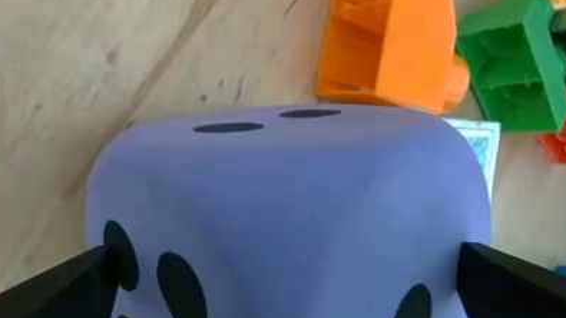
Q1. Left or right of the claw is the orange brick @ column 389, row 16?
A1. right

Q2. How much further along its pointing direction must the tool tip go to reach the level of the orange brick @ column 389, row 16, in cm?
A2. 6.5

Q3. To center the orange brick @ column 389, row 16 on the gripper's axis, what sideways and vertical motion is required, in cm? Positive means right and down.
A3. [3.8, -5.4]

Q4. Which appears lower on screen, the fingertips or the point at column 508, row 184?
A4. the fingertips

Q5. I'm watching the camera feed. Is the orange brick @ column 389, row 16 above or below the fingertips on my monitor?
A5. above

